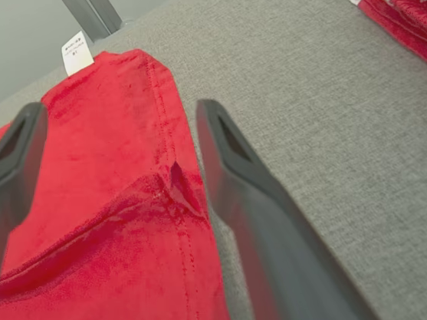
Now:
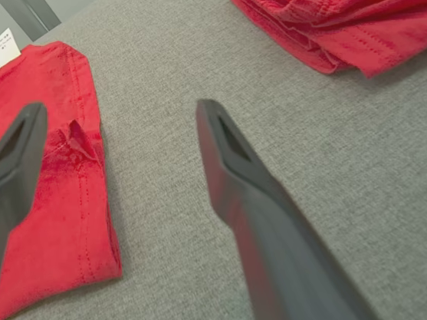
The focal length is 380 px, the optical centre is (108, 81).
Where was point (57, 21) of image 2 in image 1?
[116, 14]
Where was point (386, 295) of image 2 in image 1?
out of view
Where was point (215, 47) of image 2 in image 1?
[350, 74]
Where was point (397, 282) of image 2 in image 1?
out of view
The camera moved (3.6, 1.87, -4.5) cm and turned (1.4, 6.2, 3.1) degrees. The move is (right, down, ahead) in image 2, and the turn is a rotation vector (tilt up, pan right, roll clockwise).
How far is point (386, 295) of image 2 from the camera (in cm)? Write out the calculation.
Same point in image 1: out of view, so can't triangulate
Estimated depth ≈ 13.8 cm
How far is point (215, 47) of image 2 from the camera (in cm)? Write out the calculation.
Same point in image 1: (350, 74)
Lens distortion: small
With the camera's turn undone = (350, 74) rotated by (-1.4, -6.2, -3.1) degrees = (295, 72)
Shift in x = 295 - 215 = 80 px
Pixels from centre = 295 - 108 = 187 px
Depth = (focal length × move right - pixels from centre × move ahead) / shift = (380 × 3.6 - 187 × (-4.5)) / 80 = (1368 - (-841.5)) / 80 = 2209.5 / 80 = 27.6 cm
